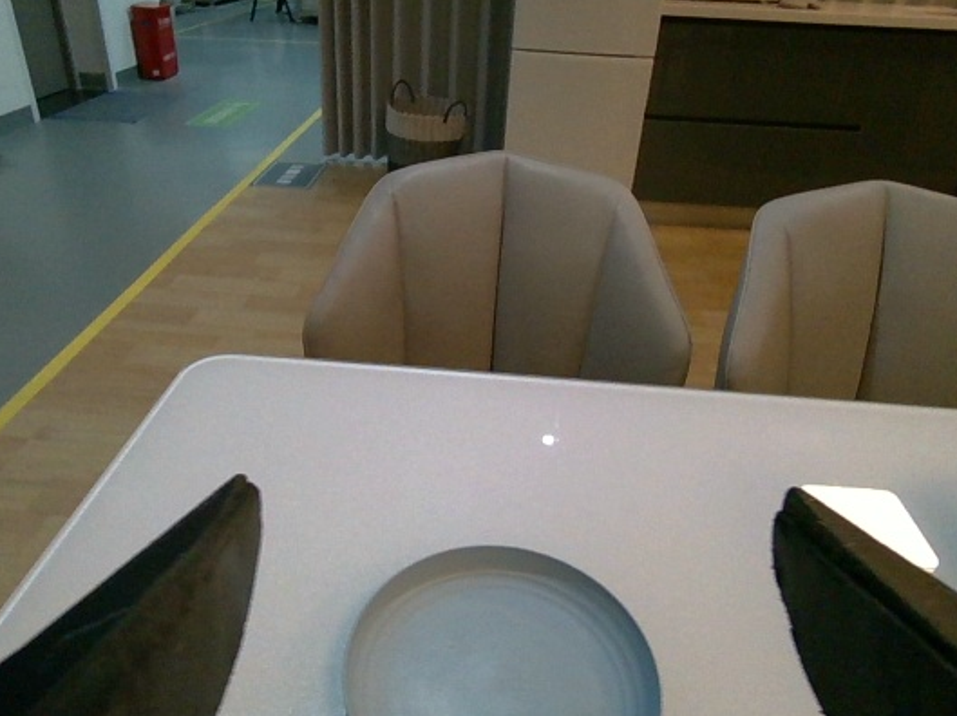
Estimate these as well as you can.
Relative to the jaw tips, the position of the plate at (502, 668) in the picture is lower.
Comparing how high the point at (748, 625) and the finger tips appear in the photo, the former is lower.
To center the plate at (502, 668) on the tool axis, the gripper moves 0.027 m to the right and 0.349 m down.
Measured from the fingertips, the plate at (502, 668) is 0.420 m away.
